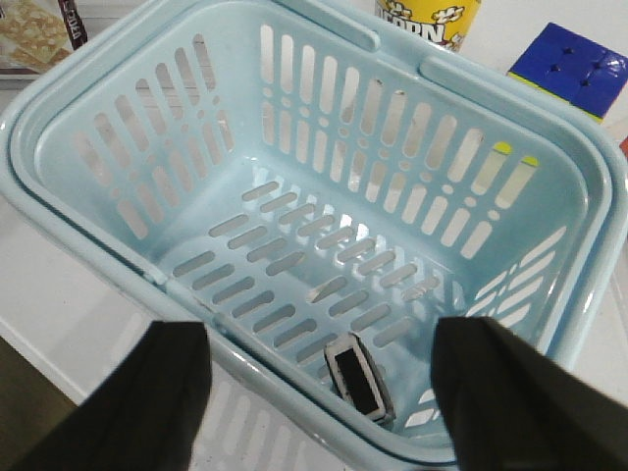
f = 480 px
For point [596, 138] and point [300, 66], which is farther from the camera? Answer: point [300, 66]
In this picture, how far from the camera is point [23, 352]? Report lengths in centimeters. Digits only. Answer: 39.4
Is point [252, 26] more remote from the camera than point [519, 392]? True or false? Answer: true
What's farther from the viewpoint: point [412, 208] or point [544, 182]? Answer: point [412, 208]
What's the distance between point [596, 138] and point [519, 392]? Report lengths in centimeters. Digits only. Answer: 23.9
